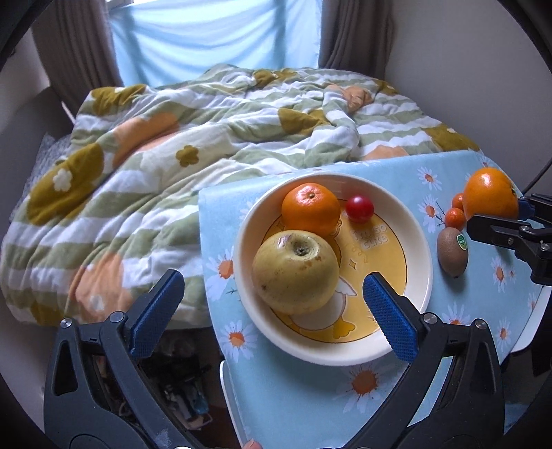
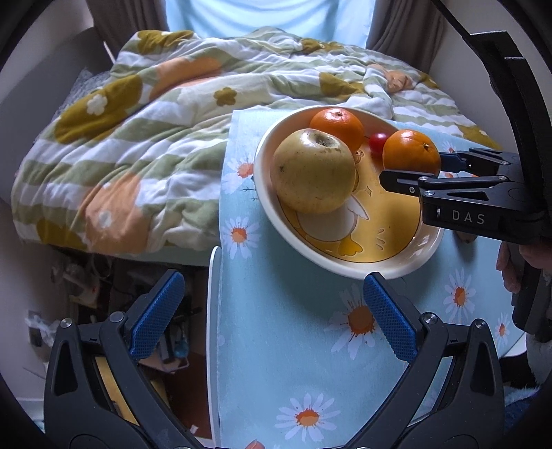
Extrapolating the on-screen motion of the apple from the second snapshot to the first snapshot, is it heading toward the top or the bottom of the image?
the bottom
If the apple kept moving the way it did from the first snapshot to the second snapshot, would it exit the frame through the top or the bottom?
the top
